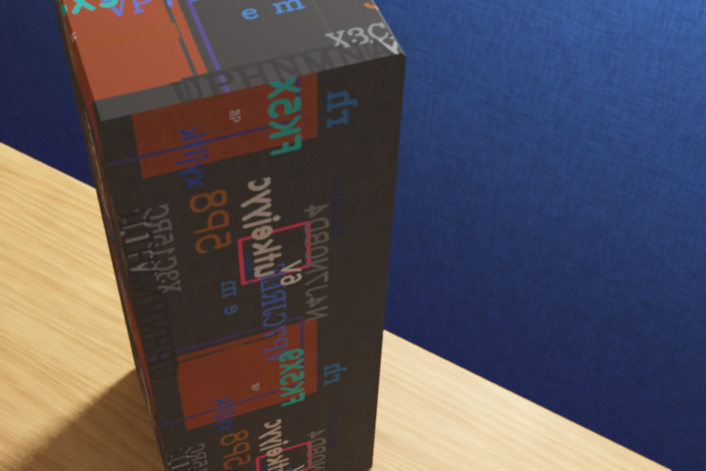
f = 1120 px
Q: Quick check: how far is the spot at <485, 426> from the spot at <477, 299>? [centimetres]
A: roughly 56.1 centimetres
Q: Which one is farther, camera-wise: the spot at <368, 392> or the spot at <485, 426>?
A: the spot at <485, 426>
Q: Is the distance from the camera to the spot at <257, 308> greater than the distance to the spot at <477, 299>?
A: no
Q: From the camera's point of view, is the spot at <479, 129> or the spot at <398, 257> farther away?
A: the spot at <398, 257>
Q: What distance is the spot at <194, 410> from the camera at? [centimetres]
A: roughly 33.8 centimetres
